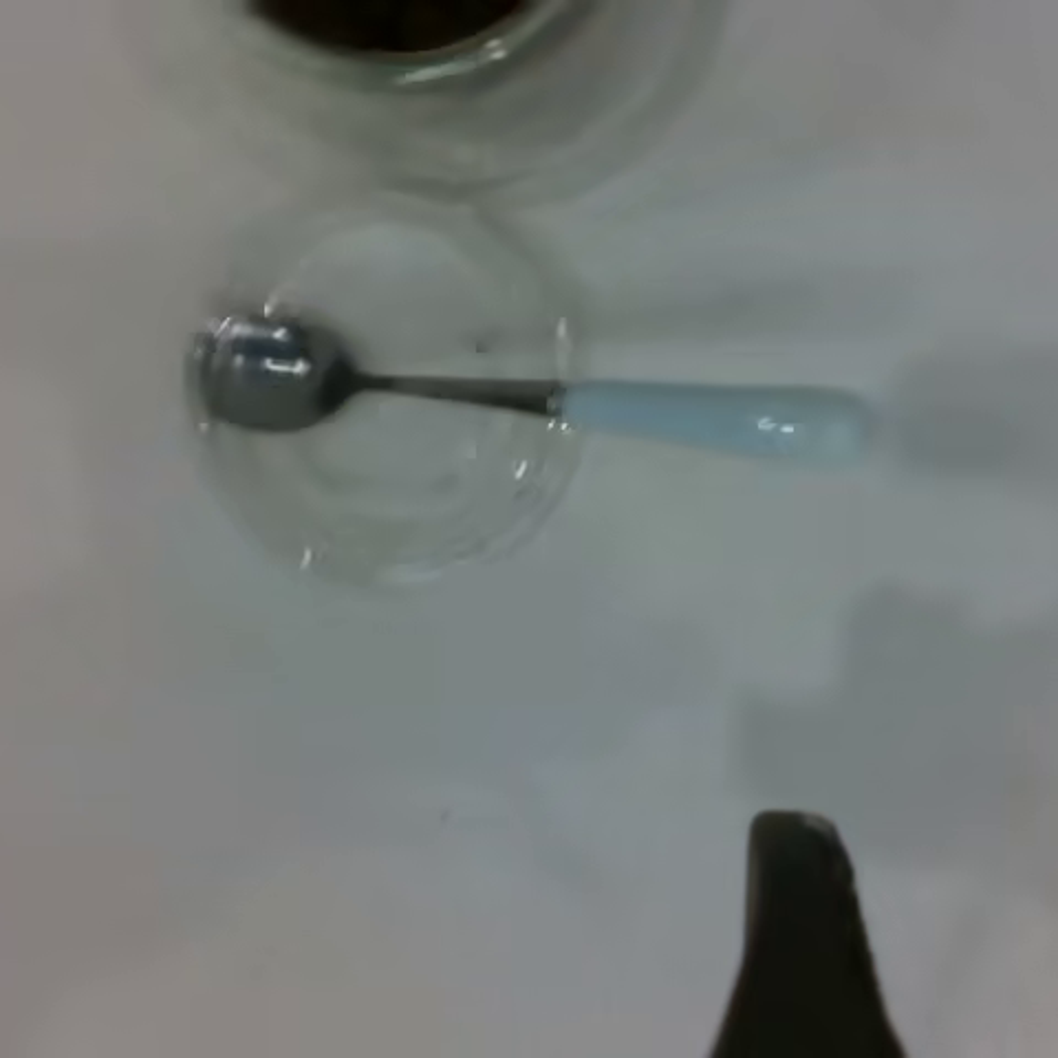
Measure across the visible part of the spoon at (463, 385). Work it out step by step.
True span ≈ 15.6 cm
Endpoints: (190, 368), (869, 411)
Apparent span = √((869 - 190)² + (411 - 368)²) = 680 px
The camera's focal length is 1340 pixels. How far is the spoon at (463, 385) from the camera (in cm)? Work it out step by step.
Distance from the camera = focal length × true span / apparent span = 1340 × 15.6 / 680 = 30.7 cm
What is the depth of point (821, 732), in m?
0.294
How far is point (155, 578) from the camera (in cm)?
31.7
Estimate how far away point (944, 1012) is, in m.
0.290
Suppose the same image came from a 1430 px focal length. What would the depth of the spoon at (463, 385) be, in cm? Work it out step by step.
Distance from the camera = focal length × true span / apparent span = 1430 × 15.6 / 680 = 32.8 cm
